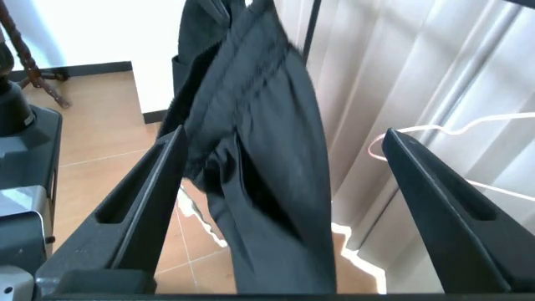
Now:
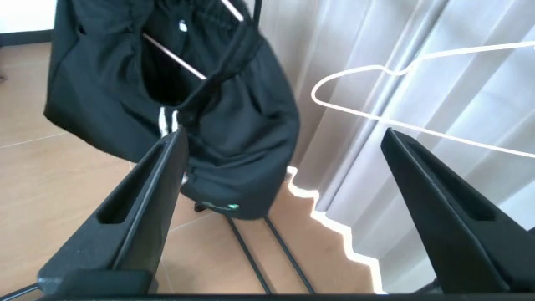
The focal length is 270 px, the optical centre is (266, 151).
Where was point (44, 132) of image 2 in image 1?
[98, 154]
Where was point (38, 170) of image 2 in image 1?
[89, 188]
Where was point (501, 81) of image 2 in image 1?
out of view
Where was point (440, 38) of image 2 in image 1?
[486, 86]
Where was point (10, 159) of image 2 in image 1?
[68, 177]
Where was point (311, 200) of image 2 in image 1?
[342, 236]
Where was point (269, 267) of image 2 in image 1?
out of view
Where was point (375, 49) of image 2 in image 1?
[416, 94]
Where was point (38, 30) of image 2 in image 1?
[105, 63]
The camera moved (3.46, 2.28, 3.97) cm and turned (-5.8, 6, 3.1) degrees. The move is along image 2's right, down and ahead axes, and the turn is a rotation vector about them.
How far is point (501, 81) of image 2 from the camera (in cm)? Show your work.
In image 1: out of view, so can't triangulate
Estimated depth ≈ 58.9 cm
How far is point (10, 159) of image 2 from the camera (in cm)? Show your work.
In image 1: (68, 177)
Lens distortion: too large to triangulate
Estimated depth ≈ 128.3 cm
